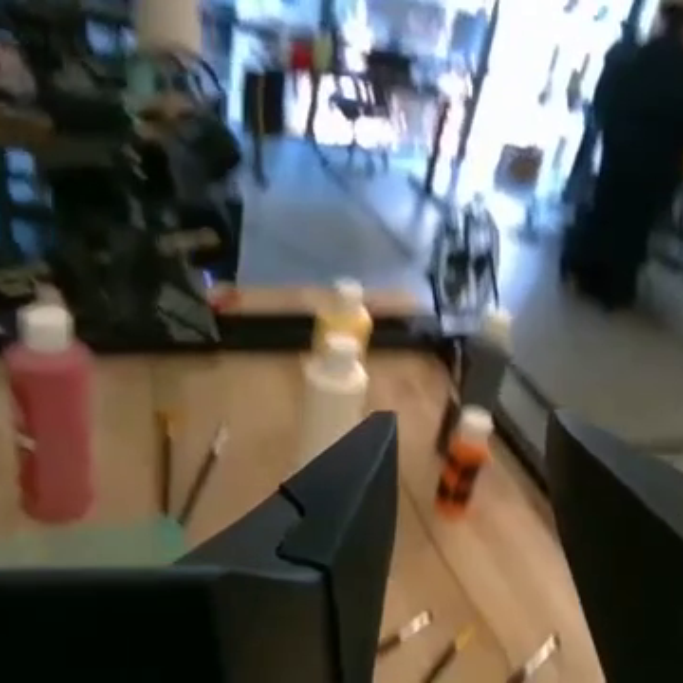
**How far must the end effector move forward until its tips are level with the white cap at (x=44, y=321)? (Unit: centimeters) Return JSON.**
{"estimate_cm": 28.7}

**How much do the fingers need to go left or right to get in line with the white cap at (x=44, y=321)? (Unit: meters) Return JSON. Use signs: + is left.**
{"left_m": 0.265}

